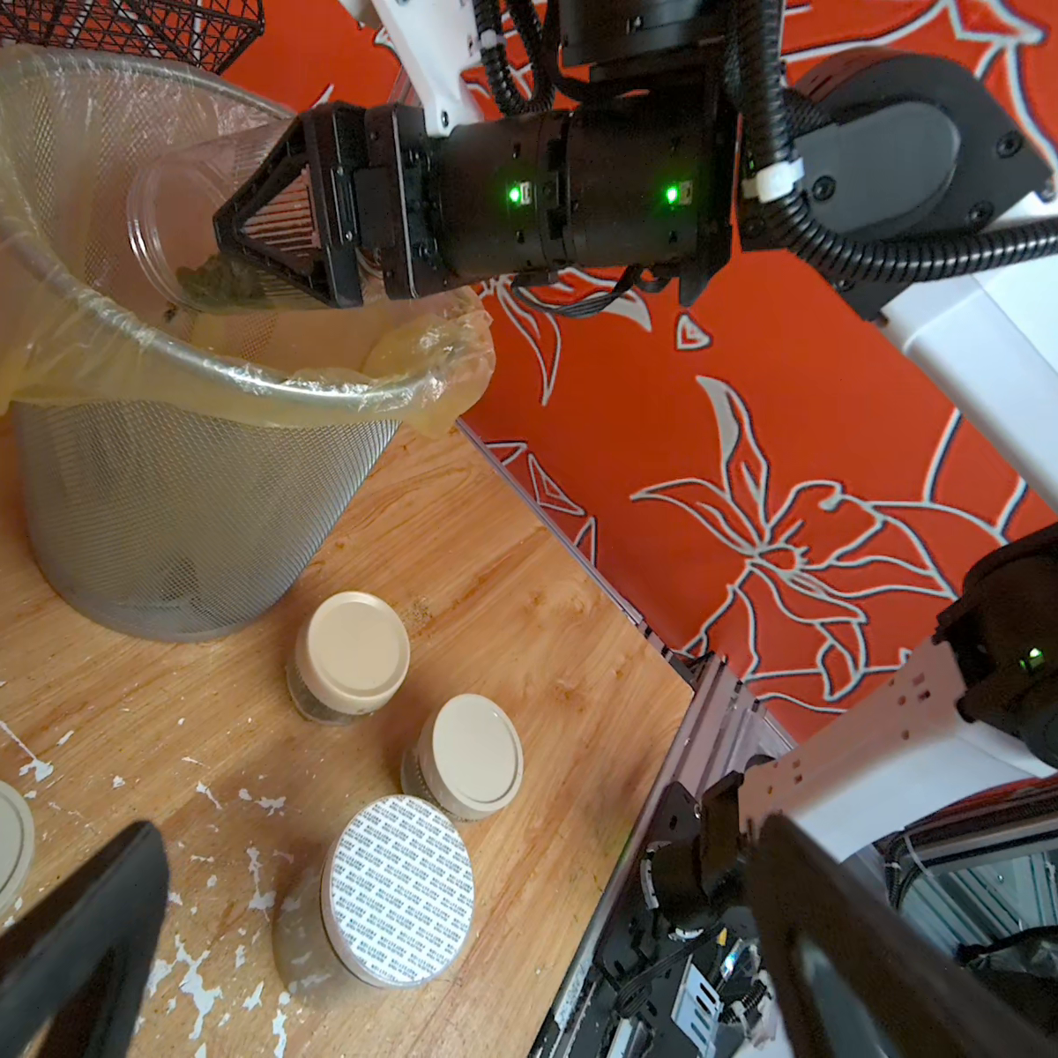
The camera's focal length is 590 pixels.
the cream lid at pixel (351, 644), width
Report lengths in millimetres. No need to be exact. Format: JSON Answer: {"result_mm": 80}
